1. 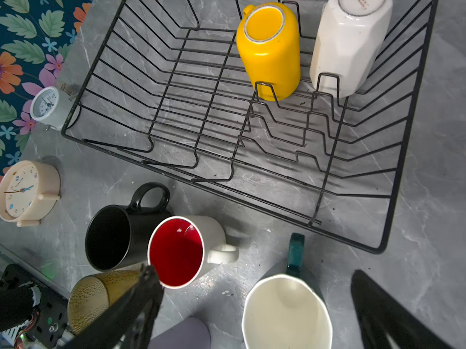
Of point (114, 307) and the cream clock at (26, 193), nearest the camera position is point (114, 307).
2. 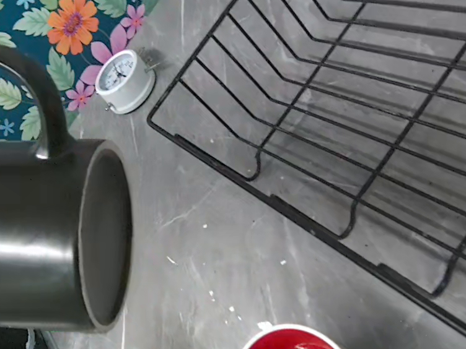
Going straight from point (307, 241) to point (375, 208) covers 0.06 meters.
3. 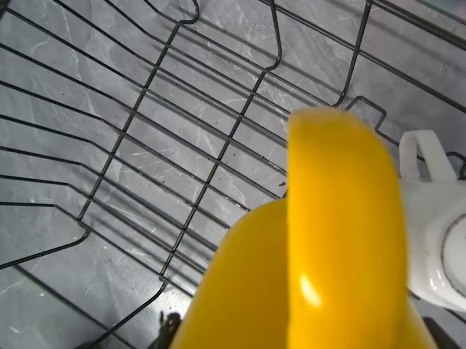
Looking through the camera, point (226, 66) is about 0.31 meters away.
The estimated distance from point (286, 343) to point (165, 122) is 0.30 meters.
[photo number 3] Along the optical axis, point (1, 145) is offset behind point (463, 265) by 0.29 meters.
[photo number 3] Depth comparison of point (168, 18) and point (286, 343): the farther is point (168, 18).
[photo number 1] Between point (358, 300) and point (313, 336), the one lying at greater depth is point (313, 336).
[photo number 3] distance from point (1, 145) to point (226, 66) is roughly 0.29 meters
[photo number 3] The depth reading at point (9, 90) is 0.40 meters.
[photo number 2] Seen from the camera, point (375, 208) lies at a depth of 0.37 meters.
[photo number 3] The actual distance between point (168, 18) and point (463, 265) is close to 0.36 meters.
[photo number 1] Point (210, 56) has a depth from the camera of 0.41 meters.
